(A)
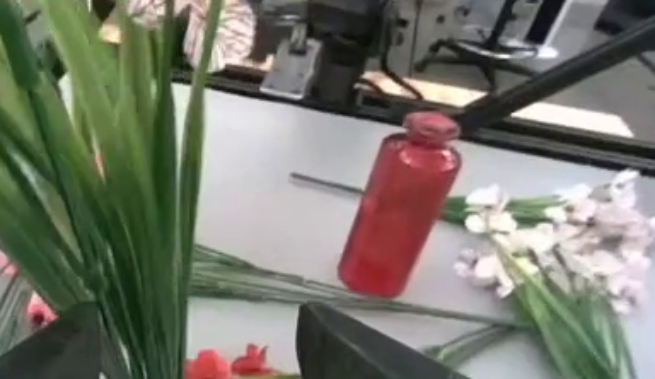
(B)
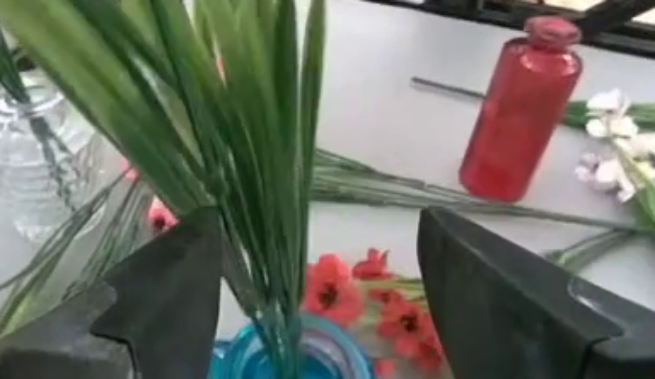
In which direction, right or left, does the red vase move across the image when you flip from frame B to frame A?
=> Left
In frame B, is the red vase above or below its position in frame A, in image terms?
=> Above
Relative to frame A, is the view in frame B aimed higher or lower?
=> Lower
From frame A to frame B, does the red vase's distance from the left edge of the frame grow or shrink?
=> Grow
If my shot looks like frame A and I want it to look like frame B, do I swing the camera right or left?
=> Left
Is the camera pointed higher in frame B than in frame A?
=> No
